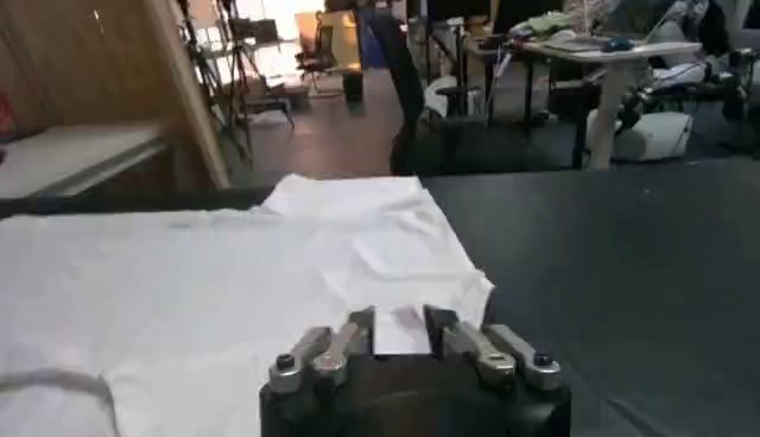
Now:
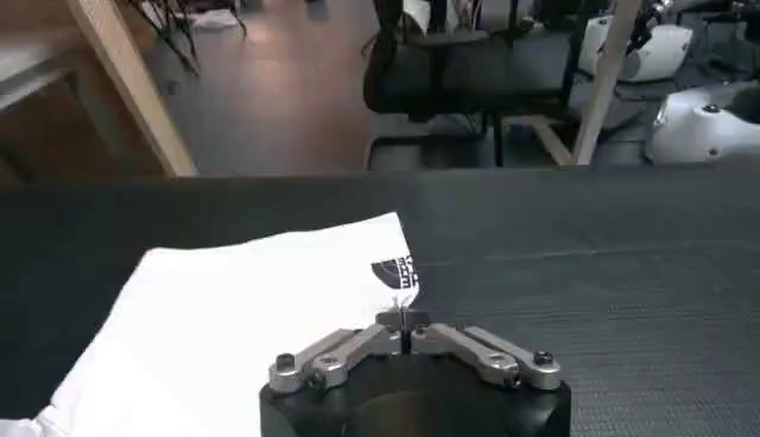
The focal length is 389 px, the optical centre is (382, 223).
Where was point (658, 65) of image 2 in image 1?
[661, 146]
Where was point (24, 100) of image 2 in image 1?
[142, 164]
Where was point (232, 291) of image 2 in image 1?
[292, 229]
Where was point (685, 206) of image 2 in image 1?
[561, 189]
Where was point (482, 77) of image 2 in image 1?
[490, 153]
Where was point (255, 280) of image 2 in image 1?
[305, 225]
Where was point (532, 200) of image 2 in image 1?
[470, 190]
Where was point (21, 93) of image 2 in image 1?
[142, 159]
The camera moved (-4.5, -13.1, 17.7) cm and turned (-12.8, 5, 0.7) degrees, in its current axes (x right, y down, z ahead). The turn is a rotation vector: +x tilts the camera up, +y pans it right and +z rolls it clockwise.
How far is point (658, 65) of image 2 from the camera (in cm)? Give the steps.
In image 1: (661, 146)
Lens distortion: small
Corrected for the turn = (661, 146) rotated by (12.8, -5, -0.7) degrees = (628, 54)
Shift in x = 628 - 658 = -30 px
Pixels from centre = 628 - 382 = 246 px
Depth = (focal length * move right - pixels from centre * move ahead) / shift = (389 * (-4.5) - 246 * 17.7) / (-30) = (-1750.5 - 4354.2) / (-30) = -6104.7 / (-30) = 203.5 cm
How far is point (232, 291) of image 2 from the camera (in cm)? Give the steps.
In image 1: (292, 229)
Lens distortion: small
Corrected for the turn = (292, 229) rotated by (12.8, -5, -0.7) degrees = (252, 141)
Shift in y = 141 - 291 = -150 px
Pixels from centre = 141 - 223 = -82 px
Depth = (focal length * move down - pixels from centre * move ahead) / shift = (389 * (-13.1) - (-82) * 17.7) / (-150) = (-5095.9 - (-1451.4)) / (-150) = -3644.5 / (-150) = 24.3 cm
